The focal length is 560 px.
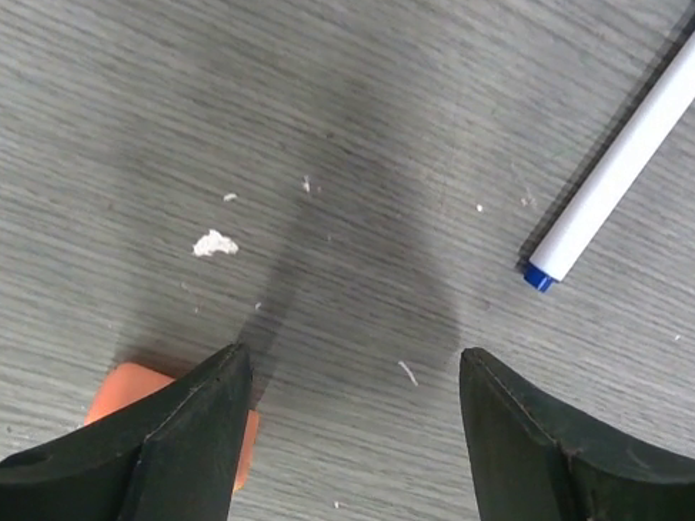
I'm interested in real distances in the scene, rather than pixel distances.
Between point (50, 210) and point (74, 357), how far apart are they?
0.04 m

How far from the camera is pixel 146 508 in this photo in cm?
7.7

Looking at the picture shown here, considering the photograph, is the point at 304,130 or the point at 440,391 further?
the point at 440,391

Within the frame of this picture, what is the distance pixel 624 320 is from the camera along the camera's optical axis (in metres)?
0.16

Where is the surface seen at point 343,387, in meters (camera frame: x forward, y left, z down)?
(0.158, 0.001, 0.036)

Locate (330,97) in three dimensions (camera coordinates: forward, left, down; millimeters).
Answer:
(131, 4, -37)

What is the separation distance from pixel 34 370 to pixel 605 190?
6.04 inches

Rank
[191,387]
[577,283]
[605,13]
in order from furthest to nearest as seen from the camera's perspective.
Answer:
1. [577,283]
2. [605,13]
3. [191,387]

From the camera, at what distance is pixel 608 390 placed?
17.0 cm

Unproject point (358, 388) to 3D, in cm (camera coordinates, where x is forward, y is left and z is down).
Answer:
(15.9, -0.3, 3.7)

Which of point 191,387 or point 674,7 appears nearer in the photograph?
point 191,387

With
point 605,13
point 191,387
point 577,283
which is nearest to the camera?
point 191,387

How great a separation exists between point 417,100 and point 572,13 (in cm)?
4.1

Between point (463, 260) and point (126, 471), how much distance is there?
101 millimetres

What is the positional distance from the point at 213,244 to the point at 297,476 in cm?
7.7

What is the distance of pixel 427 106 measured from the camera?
134mm

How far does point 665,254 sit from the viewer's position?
0.511 feet

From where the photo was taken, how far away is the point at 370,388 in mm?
159

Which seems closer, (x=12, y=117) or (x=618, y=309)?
(x=12, y=117)

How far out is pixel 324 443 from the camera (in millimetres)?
164

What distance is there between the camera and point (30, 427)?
0.15m

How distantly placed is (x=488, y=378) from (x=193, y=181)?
8.1 centimetres

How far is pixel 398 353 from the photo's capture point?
15.7 cm
